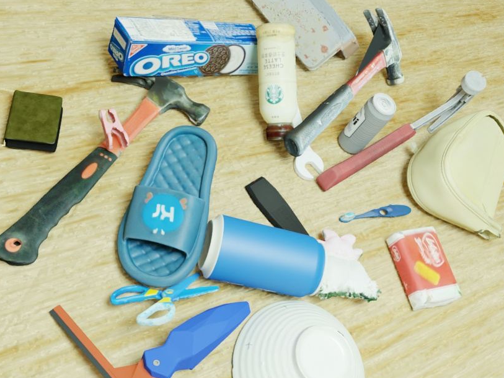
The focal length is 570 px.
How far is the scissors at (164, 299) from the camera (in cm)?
64.0
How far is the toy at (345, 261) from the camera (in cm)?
76.5
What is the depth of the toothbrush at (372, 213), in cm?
84.8
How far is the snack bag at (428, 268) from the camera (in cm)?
82.2
